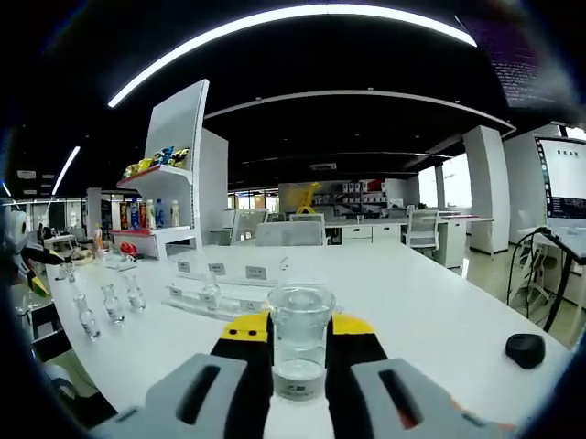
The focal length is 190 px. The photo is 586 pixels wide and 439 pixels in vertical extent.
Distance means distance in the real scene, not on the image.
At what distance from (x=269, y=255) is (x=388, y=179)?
491.2 centimetres

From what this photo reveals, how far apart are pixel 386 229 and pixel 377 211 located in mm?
2824

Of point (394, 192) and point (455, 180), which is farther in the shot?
point (394, 192)

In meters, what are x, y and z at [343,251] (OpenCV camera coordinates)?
(0.233, 0.166, 1.023)

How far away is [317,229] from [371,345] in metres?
1.20

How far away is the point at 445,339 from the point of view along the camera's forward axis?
219 mm

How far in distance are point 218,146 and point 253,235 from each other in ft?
8.23

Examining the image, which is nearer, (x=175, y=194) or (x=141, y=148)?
(x=175, y=194)

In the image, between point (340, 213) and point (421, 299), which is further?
point (340, 213)

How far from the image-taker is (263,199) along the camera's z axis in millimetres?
5275

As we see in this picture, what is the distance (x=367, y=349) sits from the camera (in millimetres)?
67

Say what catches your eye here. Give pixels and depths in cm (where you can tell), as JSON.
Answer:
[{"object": "clear reagent bottle", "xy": [299, 340]}, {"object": "rack", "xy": [220, 302], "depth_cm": 38.8}]

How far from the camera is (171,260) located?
881 mm

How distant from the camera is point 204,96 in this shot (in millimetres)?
1155

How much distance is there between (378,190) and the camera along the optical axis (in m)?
4.94

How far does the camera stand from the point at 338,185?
5120mm

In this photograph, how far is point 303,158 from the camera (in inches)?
203.87

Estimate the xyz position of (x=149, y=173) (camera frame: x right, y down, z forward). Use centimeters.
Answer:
(-91.8, -28.7, 88.5)
